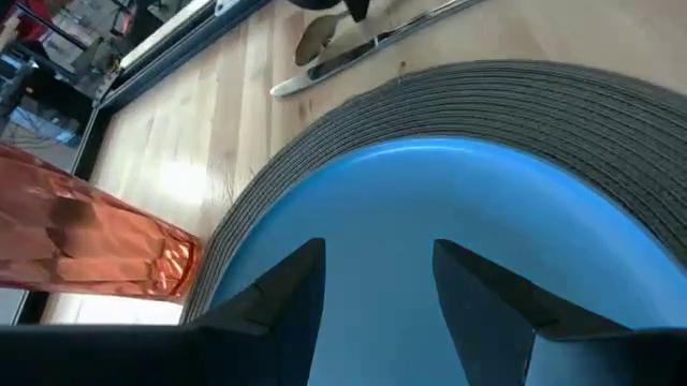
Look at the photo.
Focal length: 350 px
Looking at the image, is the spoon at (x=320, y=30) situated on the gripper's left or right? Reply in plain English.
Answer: Relative to the gripper, the spoon at (x=320, y=30) is on the left.
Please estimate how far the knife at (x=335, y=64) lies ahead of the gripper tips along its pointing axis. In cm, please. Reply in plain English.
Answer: For the fingertips to be even with the knife at (x=335, y=64), the arm must advance 24.7 cm.
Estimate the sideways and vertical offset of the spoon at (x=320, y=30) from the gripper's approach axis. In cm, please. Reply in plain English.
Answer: The alignment correction needed for the spoon at (x=320, y=30) in the gripper's frame is 3.8 cm left and 9.5 cm up.
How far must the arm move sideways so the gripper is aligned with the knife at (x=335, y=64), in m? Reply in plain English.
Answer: Measured left/right from the fingertips, the knife at (x=335, y=64) sits 0.021 m left.
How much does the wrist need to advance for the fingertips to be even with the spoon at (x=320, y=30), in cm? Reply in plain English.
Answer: The approach depth from the fingertips to the spoon at (x=320, y=30) is about 30.2 cm.
